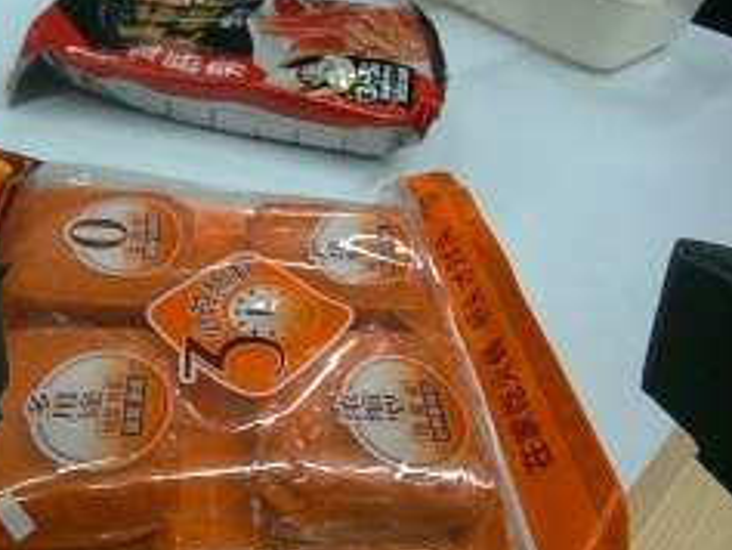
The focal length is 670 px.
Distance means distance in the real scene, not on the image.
Point (x=186, y=536) is how far from point (x=125, y=227)?
=> 102 mm
How far away does point (x=186, y=536) sit from the point where this was shot?
=> 156 mm
Depth of point (x=29, y=118) from the viewer?
=> 281 mm
Which is at less depth: point (x=319, y=384) or point (x=520, y=16)?
=> Point (x=319, y=384)
What distance is point (x=125, y=227) from the camera at?
=> 212 mm
